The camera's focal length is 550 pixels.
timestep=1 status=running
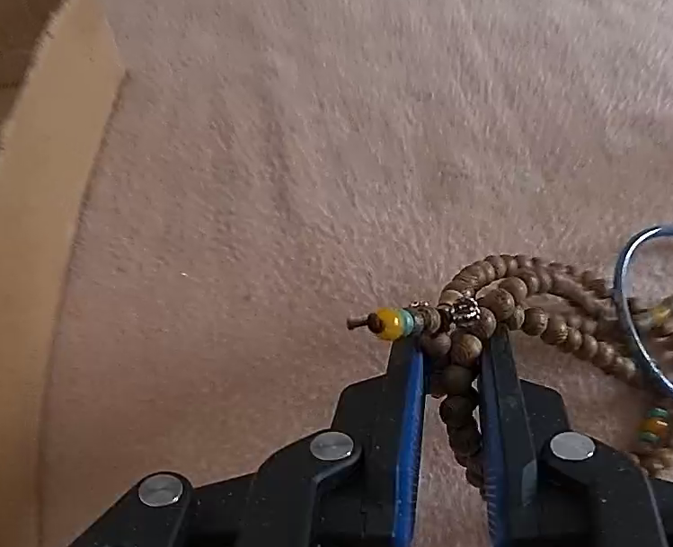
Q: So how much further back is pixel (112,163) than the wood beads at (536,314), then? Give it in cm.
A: About 6.6 centimeters
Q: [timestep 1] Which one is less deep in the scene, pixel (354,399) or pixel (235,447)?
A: Pixel (354,399)
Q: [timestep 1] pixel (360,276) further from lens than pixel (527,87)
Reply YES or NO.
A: NO
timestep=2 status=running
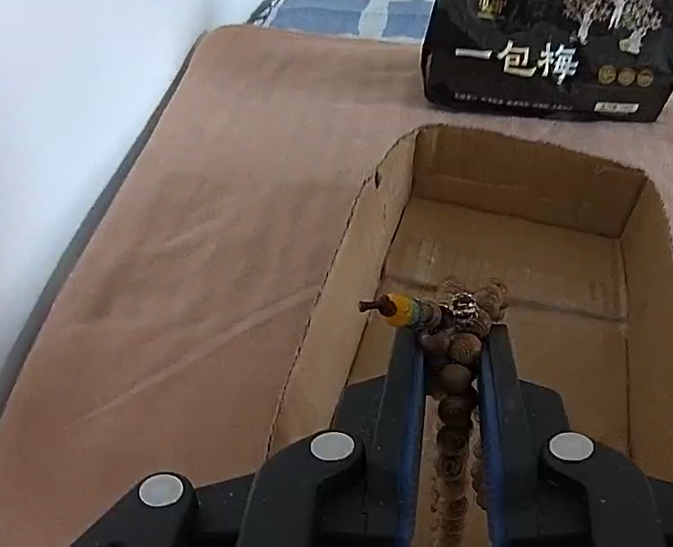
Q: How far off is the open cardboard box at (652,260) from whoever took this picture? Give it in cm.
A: About 28.3 centimeters
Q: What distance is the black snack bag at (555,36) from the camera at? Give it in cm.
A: About 40.4 centimeters
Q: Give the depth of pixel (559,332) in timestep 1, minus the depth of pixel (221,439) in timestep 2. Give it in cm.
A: -12.4 centimeters
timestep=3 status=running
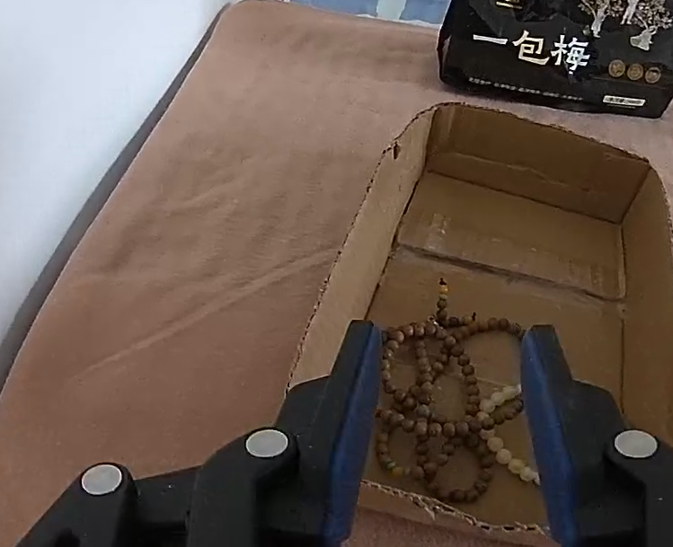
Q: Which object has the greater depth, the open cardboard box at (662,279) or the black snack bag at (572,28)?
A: The black snack bag
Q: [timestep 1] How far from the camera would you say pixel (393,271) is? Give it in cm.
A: About 17.7 centimeters
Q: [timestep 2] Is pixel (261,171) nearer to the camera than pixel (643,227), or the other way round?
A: Pixel (643,227)
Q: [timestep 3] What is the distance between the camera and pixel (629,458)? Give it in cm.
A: About 7.0 centimeters
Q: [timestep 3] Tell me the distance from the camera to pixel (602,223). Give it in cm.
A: About 36.3 centimeters
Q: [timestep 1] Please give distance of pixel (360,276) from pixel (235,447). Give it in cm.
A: About 6.7 centimeters
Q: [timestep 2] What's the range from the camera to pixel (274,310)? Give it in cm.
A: About 32.3 centimeters
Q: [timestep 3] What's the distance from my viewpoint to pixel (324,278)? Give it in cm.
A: About 33.2 centimeters
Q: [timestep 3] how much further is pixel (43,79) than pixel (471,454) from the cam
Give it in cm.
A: About 3.9 centimeters
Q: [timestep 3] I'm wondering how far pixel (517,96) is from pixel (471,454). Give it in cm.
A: About 33.6 centimeters
